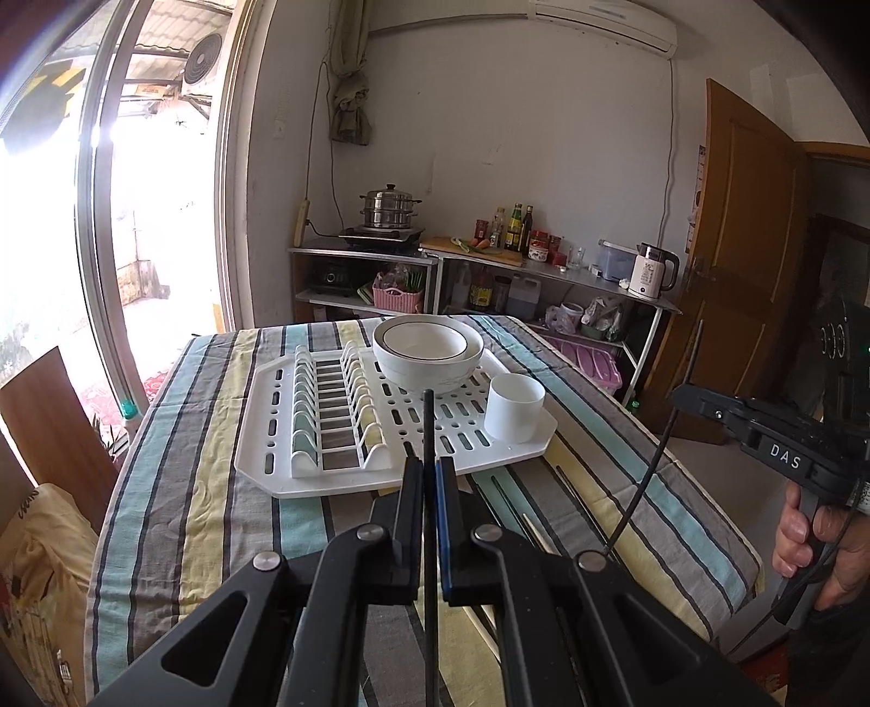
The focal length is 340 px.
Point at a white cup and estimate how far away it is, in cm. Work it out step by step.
Pixel: (503, 406)
Opposite edges: (487, 402), (539, 413)
Size in pixels = √((539 − 487)² + (413 − 402)²) = 53 px
True size ≈ 6.3 cm
Depth = focal length × true size ÷ size in pixels = 340 × 6.3 ÷ 53 = 40.4 cm
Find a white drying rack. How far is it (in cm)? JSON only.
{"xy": [327, 426], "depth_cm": 40.1}
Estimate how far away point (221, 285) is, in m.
1.252
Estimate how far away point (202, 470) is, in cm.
31.1
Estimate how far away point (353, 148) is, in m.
1.553
